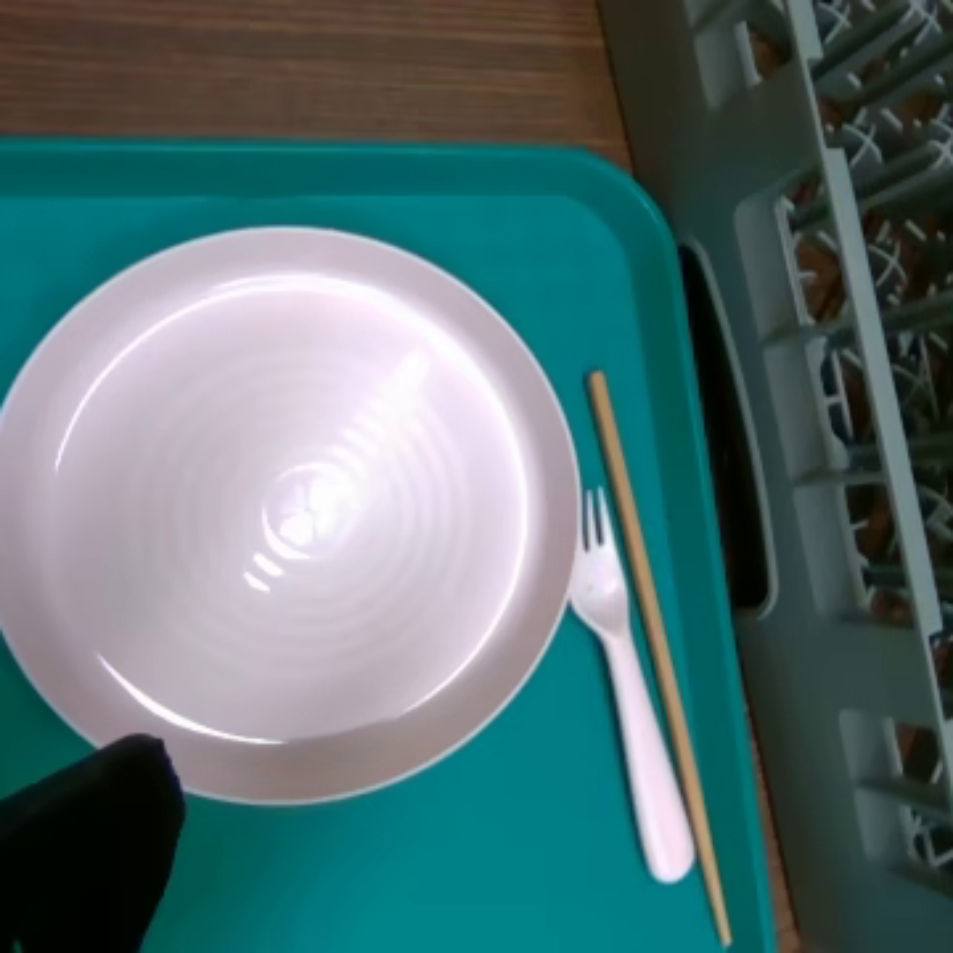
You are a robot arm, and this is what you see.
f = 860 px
Relative to the jaws, the side-to-side position of the white fork is 0.003 metres right.
The camera sees the white fork at a depth of 0.330 metres.
The distance separating the wooden stick from the fingertips is 0.252 metres.
In the left-right direction, the white plate at (x=284, y=491) is displaced from the claw by 0.103 metres left.
Counting only the direction the gripper points, the white plate at (x=284, y=491) is ahead of the jaw tips by 0.188 metres.
